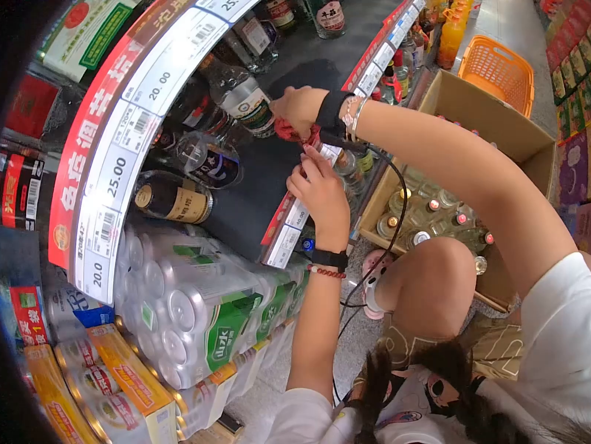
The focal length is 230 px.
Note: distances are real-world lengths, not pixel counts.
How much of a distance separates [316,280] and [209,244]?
0.22 m

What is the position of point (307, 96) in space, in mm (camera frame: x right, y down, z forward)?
(9, -158, 255)

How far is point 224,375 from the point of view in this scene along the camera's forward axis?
35.3cm

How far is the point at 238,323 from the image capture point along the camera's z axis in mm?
329

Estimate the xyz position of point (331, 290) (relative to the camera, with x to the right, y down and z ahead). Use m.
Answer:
(0.054, 0.107, 0.340)

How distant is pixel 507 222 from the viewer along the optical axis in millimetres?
125

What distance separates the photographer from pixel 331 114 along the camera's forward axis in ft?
0.75

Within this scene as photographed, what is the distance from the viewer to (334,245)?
13.69 inches

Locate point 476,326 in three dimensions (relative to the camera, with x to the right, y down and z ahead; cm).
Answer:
(44.9, 27.2, 39.4)

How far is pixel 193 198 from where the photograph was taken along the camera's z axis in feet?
1.32

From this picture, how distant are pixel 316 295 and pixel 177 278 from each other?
208 millimetres

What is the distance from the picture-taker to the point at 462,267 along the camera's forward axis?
263mm

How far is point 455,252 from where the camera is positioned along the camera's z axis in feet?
0.90

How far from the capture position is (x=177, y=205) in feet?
1.22
